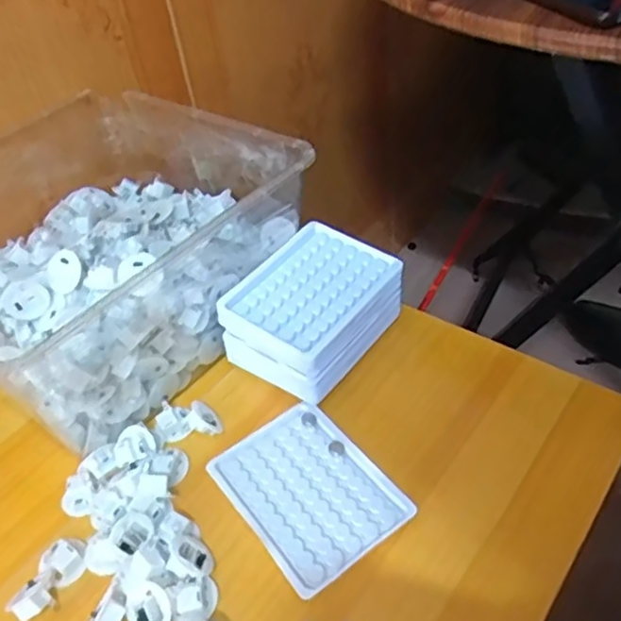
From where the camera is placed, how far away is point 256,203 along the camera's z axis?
0.585 metres

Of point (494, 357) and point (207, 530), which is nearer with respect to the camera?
point (207, 530)

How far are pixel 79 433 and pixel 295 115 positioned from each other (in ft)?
1.999

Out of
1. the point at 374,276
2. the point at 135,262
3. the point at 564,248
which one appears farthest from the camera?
the point at 564,248

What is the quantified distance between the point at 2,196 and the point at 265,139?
298 millimetres

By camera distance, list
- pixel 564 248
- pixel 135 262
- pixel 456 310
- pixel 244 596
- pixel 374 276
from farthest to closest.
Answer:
1. pixel 564 248
2. pixel 456 310
3. pixel 374 276
4. pixel 135 262
5. pixel 244 596

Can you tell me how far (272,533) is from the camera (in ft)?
1.432

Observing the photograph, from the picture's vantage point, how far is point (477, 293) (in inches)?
51.69

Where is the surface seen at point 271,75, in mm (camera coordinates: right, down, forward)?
(-54, -322, 877)

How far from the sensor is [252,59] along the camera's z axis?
0.835 m

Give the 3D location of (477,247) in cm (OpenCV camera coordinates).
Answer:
(39.7, -15.0, 152.3)

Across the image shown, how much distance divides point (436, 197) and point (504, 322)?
0.346 m

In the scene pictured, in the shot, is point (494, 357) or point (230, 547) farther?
point (494, 357)

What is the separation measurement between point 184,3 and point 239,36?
0.100 metres

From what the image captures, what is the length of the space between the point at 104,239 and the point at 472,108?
0.978m

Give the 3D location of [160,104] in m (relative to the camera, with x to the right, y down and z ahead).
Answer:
(-0.143, -0.197, 0.610)

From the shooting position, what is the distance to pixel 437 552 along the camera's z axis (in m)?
0.418

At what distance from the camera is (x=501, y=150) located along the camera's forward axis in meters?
1.375

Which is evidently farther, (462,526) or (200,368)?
(200,368)

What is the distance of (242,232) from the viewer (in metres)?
0.577

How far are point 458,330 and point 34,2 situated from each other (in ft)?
1.652

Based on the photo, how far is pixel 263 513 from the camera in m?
0.448

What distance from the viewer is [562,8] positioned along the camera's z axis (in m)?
0.471
